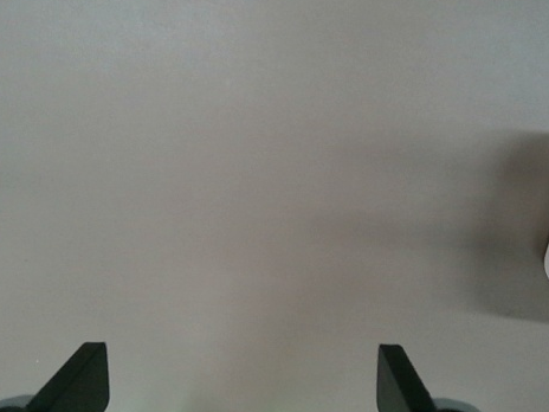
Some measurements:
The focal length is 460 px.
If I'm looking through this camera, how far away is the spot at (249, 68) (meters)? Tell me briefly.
The spot at (249, 68) appears at a camera distance of 0.567 meters.
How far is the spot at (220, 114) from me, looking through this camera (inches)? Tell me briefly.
In this image, the depth of the spot at (220, 114) is roughly 23.0 inches.
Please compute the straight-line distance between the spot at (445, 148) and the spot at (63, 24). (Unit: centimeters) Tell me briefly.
The distance from the spot at (445, 148) to the spot at (63, 24) is 50.6 centimeters.
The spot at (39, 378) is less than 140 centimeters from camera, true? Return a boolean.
True
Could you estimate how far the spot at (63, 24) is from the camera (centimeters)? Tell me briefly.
The z-distance from the camera to the spot at (63, 24) is 56.0 centimeters.
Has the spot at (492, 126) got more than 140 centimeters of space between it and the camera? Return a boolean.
False
